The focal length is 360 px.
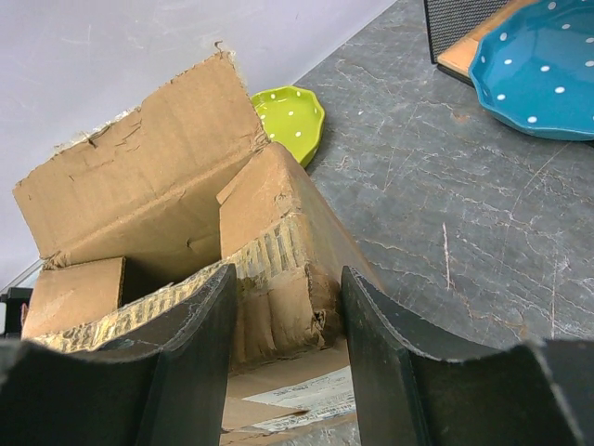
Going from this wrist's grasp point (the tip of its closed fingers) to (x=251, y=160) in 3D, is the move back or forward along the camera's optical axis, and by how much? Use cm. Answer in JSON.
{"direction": "forward", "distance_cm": 3.4}

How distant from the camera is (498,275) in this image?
30.7cm

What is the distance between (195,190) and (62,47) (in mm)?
428

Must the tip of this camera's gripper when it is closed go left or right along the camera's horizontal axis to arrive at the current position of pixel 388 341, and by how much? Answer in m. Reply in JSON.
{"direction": "right", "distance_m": 0.022}

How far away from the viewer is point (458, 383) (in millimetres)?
47

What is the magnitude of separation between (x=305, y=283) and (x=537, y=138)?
0.341m

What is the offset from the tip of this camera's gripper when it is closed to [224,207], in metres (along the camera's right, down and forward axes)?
(-0.033, -0.029, 0.031)

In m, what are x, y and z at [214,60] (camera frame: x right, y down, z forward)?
(-0.040, -0.082, 0.181)

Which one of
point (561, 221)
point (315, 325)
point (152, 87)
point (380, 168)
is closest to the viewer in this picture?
point (315, 325)

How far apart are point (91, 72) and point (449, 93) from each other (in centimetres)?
47.6

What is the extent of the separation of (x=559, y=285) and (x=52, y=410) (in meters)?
0.342

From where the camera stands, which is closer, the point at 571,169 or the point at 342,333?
the point at 342,333

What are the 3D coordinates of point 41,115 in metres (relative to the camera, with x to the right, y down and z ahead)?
(-0.357, -0.152, 0.504)

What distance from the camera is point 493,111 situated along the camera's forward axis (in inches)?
13.76

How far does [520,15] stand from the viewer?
1.284 ft

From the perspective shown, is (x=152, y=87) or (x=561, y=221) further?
(x=152, y=87)

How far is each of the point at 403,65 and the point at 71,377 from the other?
20.93 inches

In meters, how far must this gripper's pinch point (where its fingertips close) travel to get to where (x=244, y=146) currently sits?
0.073

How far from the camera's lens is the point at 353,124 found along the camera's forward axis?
0.473 metres

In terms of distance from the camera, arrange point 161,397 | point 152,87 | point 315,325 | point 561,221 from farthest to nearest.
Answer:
point 152,87 → point 561,221 → point 315,325 → point 161,397

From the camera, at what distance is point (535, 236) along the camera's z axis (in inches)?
12.22

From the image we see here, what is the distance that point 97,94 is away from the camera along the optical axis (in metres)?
0.521

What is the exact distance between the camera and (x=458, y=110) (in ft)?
1.354

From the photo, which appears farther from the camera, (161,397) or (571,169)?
(571,169)

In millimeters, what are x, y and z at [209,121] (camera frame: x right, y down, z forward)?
(-44, -52, 184)

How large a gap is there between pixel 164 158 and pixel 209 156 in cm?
2.5

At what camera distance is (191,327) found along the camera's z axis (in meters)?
0.086
